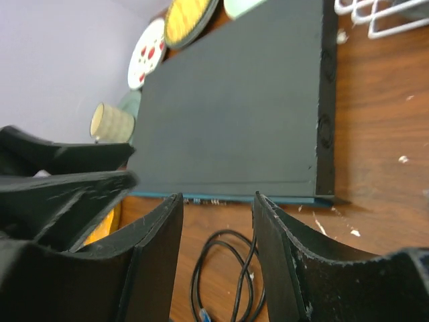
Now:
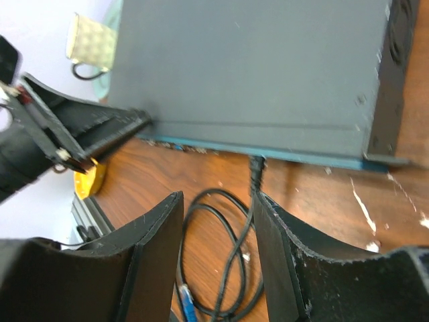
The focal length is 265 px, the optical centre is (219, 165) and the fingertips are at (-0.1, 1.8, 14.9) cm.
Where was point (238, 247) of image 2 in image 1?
[245, 268]
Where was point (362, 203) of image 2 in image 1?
[321, 226]
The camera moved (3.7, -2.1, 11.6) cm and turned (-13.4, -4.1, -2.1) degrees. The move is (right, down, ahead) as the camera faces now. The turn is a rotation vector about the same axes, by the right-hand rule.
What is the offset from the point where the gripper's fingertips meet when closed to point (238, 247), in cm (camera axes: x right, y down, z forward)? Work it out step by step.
In image 1: (245, 268)
Lens distortion: small
With the camera's turn undone = (245, 268) rotated by (13.4, 4.1, 2.1) degrees = (260, 203)
Parallax in y = 203 - 247 = -44 px
Pixels from centre = 203 - 165 = 38 px
Depth = (focal length × move down - pixels from centre × move ahead) / parallax = (265 × (-2.1) - 38 × 11.6) / (-44) = (-556.5 - 440.8) / (-44) = -997.3 / (-44) = 22.7 cm
Right of the camera = (x - centre x) × depth / focal length = (238 - 219) × 22.7 / 265 = 1.6 cm
Down from the camera = (y - centre y) × depth / focal length = (247 - 165) × 22.7 / 265 = 7.0 cm
From the fingertips = (right, down, depth) - fingertips = (1.6, 7.0, 22.7) - (-0.1, 1.8, 14.9) = (1.7, 5.2, 7.8) cm
Would the fingertips close on that exact spot? no
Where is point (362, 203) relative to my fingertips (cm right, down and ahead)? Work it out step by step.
In image 1: (321, 226)
Lens distortion: small
With the camera's turn undone = (321, 226) rotated by (13.4, 4.1, 2.1) degrees = (339, 168)
Parallax in y = 168 - 203 = -35 px
Pixels from centre = 168 - 165 = 3 px
Depth = (focal length × move down - pixels from centre × move ahead) / parallax = (265 × (-2.1) - 3 × 11.6) / (-35) = (-556.5 - 34.8) / (-35) = -591.3 / (-35) = 16.9 cm
Right of the camera = (x - centre x) × depth / focal length = (362 - 219) × 16.9 / 265 = 9.1 cm
Down from the camera = (y - centre y) × depth / focal length = (203 - 165) × 16.9 / 265 = 2.4 cm
From the fingertips = (right, down, depth) - fingertips = (9.1, 2.4, 16.9) - (-0.1, 1.8, 14.9) = (9.2, 0.6, 2.0) cm
Would the fingertips close on that exact spot? no
